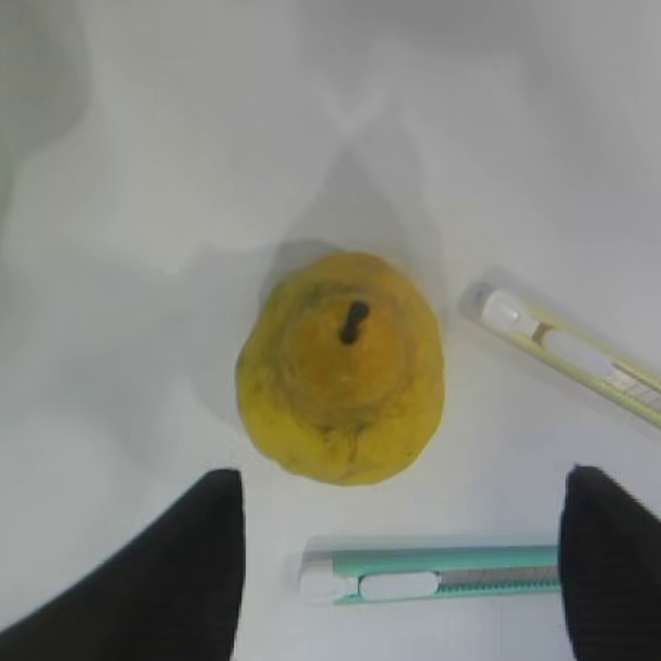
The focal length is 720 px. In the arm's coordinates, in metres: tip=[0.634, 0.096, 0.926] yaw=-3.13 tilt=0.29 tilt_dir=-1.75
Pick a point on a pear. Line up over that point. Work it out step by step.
Pear: at (342, 370)
Spot straight below the gripper: (384, 415)
Gap right in the image ≈ -0.011 m
Gap up in the image ≈ 0.016 m
Image right, in the arm's axes = (cos(yaw), sin(yaw)) = (cos(-3.13), sin(-3.13)) = (-1.000, -0.012)
Image up, in the arm's axes = (-sin(yaw), cos(yaw)) = (0.012, -1.000)
Move = gap right × image right + gap up × image up = -0.011 × (-1.000, -0.012) + 0.016 × (0.012, -1.000) = (0.011, -0.016) m
New position = tip + move = (0.634, 0.096) + (0.011, -0.016) = (0.645, 0.080) m
Length of the move = √(0.011² + (-0.016)²) = 0.019 m
Lined up to begin with (within 0.02 m)? 0.019 < 0.02, so yes
